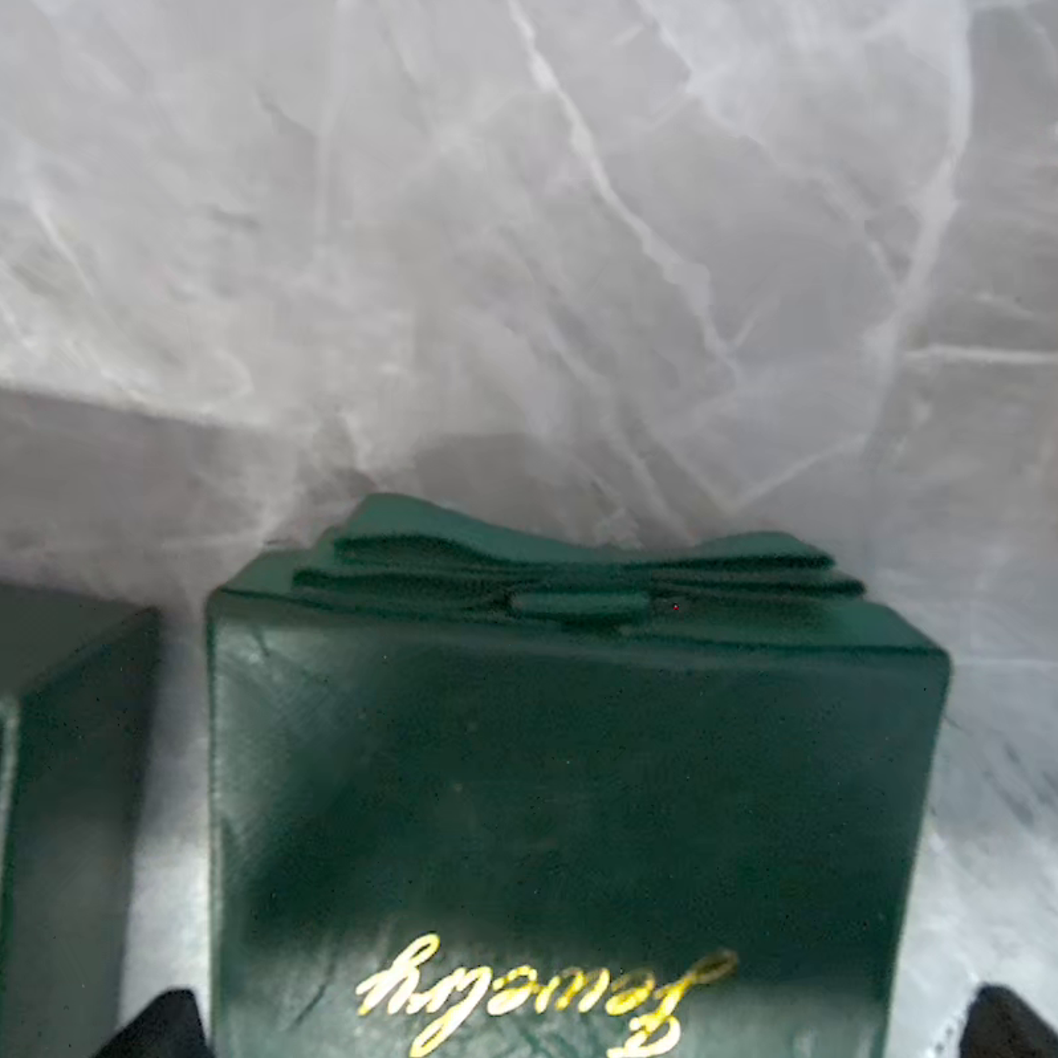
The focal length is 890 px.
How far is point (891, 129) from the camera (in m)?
0.11
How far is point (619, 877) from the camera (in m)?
0.10
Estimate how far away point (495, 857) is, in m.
0.10
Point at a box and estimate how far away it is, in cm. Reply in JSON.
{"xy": [570, 772], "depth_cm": 10.1}
